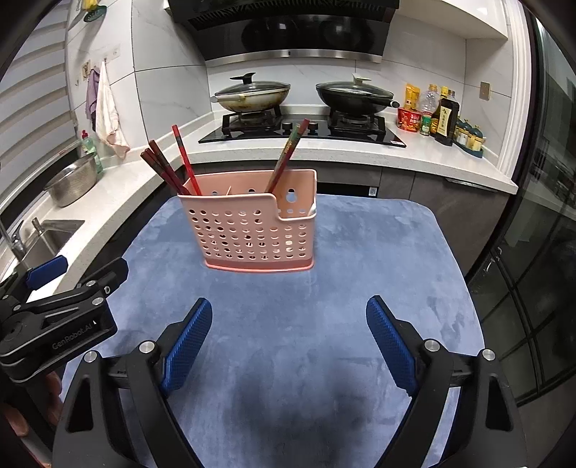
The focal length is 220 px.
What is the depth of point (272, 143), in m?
0.67
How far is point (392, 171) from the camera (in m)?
0.64
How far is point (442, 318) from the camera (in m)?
0.27
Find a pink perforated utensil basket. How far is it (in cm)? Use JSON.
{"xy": [247, 229], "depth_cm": 30.2}
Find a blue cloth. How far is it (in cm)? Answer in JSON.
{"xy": [291, 382], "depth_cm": 23.1}
